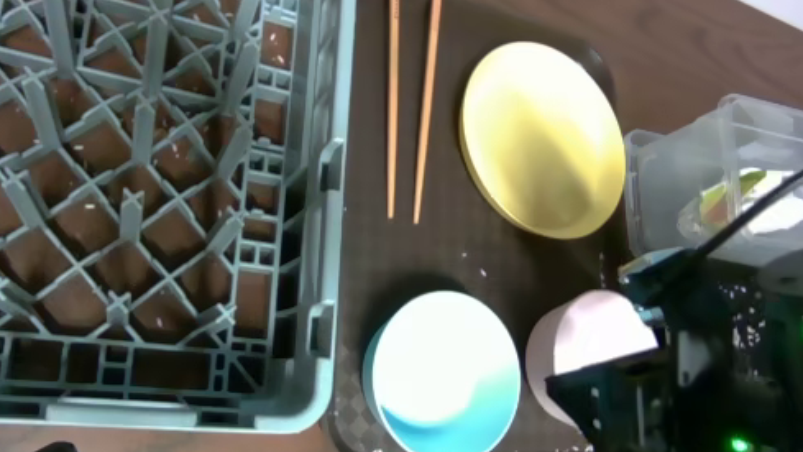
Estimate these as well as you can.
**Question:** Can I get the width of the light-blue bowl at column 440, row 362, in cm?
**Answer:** 11.6 cm

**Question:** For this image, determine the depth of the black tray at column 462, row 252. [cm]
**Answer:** 44.5 cm

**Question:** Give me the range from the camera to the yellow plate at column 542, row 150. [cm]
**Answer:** 49.1 cm

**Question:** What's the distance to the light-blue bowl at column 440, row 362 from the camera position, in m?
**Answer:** 0.412 m

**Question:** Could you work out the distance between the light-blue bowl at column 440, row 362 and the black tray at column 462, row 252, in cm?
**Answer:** 9.6 cm

